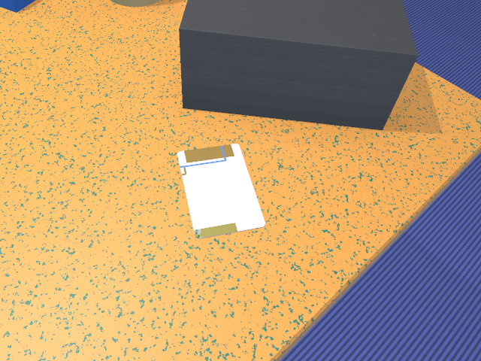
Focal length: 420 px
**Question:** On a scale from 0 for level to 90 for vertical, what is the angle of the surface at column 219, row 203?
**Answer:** 0°

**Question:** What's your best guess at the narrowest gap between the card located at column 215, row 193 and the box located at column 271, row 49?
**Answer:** 1.4 inches

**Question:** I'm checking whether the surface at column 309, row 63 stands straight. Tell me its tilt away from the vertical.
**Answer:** 0°

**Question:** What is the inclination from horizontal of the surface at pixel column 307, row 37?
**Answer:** 1°

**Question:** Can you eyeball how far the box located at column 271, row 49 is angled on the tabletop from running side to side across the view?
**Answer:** 5°

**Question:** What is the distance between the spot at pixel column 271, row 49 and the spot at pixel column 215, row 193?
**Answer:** 4.8 inches

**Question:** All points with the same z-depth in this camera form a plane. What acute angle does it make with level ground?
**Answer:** 38°

